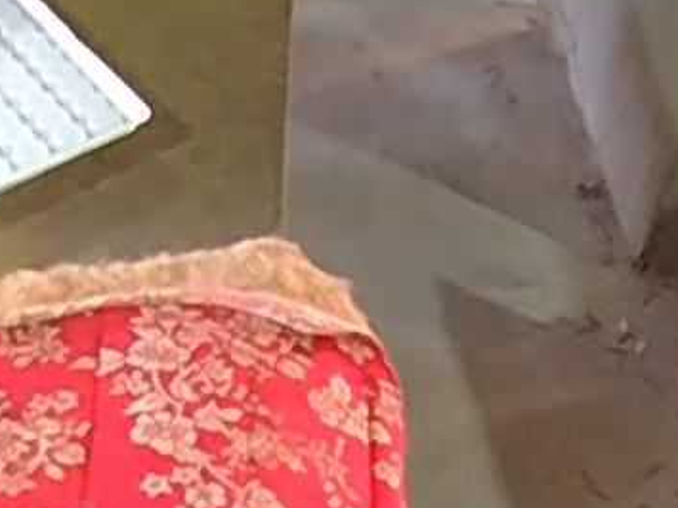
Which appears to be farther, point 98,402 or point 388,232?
point 388,232

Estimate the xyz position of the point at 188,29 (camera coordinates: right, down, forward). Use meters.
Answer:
(-0.066, -0.099, 0.539)

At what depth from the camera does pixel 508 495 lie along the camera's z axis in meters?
1.211

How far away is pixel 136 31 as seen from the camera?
0.536 m

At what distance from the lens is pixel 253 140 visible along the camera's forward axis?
0.490 meters

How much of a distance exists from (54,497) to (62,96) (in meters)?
0.176

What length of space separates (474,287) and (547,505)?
0.887ft

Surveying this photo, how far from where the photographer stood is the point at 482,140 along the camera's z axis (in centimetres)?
154.2

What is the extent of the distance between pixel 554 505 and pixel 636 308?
0.900 feet

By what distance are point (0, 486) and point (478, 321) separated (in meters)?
0.992

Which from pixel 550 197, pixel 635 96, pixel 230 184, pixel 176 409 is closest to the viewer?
pixel 176 409

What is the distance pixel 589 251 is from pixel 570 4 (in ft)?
1.319

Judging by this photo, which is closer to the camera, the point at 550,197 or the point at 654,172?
the point at 654,172

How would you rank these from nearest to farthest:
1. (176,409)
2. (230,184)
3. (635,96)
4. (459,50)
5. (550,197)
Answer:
(176,409), (230,184), (635,96), (550,197), (459,50)

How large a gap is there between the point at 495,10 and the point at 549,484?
782 millimetres

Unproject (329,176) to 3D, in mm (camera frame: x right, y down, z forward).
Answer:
(-12, -93, 1485)

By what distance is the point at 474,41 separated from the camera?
168.6 centimetres

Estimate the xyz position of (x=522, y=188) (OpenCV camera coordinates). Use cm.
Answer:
(22.4, -8.1, 150.5)

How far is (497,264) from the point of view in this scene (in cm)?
138.5

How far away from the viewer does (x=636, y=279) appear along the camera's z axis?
1.377 meters

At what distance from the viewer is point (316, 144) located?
1.494 m

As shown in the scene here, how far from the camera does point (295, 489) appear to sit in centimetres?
38.9

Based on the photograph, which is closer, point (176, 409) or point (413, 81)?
point (176, 409)
